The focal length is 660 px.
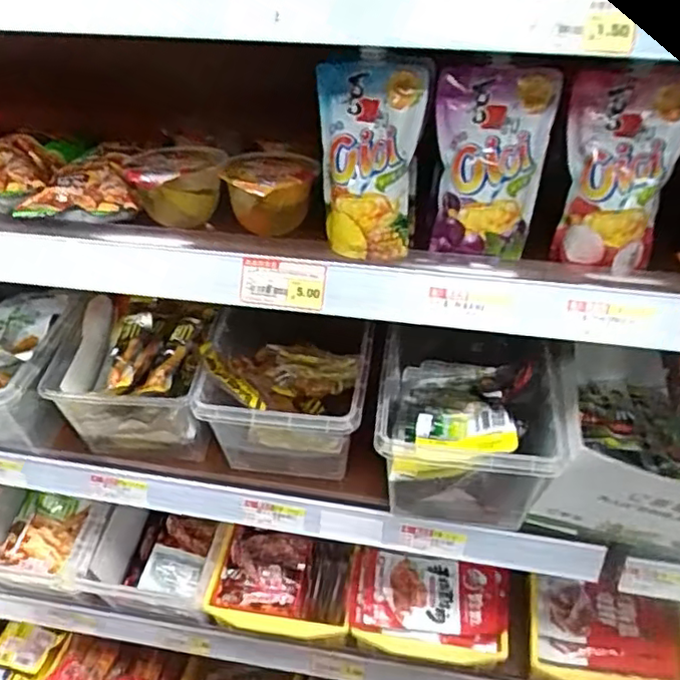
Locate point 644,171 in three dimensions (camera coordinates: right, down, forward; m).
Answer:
(0.235, -0.131, 0.508)

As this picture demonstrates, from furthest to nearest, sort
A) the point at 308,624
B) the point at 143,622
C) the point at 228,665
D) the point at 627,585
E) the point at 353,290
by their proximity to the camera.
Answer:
the point at 228,665, the point at 143,622, the point at 308,624, the point at 627,585, the point at 353,290

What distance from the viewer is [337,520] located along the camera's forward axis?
0.684 meters

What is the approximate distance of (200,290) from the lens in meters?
0.548

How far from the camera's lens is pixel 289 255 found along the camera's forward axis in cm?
53.5

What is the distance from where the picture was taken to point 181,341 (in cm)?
69.7

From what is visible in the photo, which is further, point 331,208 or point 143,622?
point 143,622

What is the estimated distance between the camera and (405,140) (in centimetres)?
50.4

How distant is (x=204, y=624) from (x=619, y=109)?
730 mm

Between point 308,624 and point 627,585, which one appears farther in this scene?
point 308,624

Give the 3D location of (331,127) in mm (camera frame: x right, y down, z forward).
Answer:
(-7, -168, 519)

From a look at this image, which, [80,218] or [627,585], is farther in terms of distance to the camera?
[627,585]

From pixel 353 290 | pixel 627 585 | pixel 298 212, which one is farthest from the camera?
pixel 627 585

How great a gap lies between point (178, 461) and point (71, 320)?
0.195m

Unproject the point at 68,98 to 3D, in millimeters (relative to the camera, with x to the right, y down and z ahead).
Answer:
(-322, -286, 778)

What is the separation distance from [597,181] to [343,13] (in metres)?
0.232

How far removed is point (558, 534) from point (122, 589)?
48.8 centimetres

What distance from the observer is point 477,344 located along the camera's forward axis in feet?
2.419

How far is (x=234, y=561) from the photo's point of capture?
2.688ft

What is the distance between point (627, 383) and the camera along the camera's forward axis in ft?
2.573

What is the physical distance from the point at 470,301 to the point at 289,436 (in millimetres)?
237

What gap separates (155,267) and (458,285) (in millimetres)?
249

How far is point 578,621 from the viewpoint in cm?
79.7
